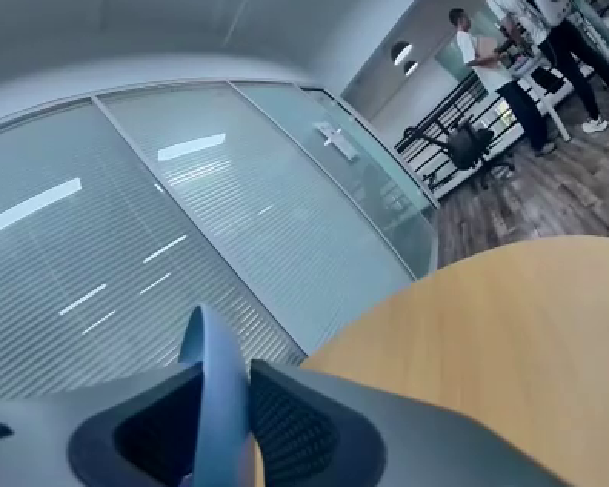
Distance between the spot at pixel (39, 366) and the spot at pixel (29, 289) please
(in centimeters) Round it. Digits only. 25
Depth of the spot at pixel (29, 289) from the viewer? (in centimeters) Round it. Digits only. 38
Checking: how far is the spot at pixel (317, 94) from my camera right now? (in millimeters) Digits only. 3018
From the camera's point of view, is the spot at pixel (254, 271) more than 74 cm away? yes
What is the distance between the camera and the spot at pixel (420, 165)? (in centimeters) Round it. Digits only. 360
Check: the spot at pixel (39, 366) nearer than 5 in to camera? no
